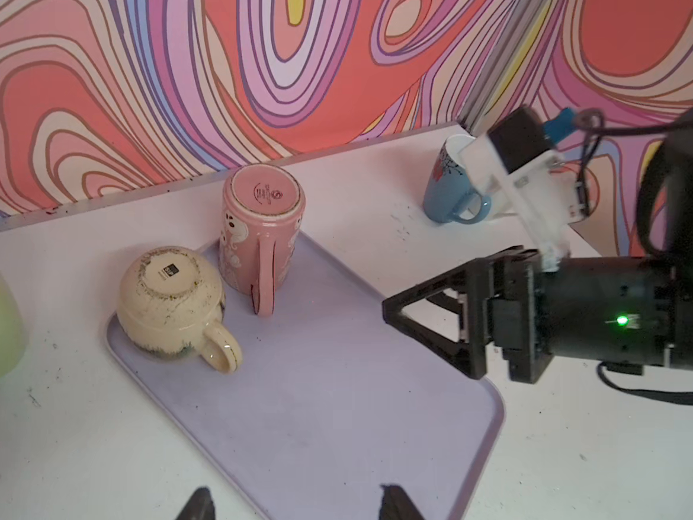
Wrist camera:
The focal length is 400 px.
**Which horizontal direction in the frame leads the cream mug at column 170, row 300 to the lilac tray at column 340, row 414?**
Right.

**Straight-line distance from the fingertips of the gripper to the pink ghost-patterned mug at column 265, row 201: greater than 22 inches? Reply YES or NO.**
NO.

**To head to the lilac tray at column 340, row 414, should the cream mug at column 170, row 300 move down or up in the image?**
Down.

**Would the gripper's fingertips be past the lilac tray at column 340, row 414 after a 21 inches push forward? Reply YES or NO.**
YES.

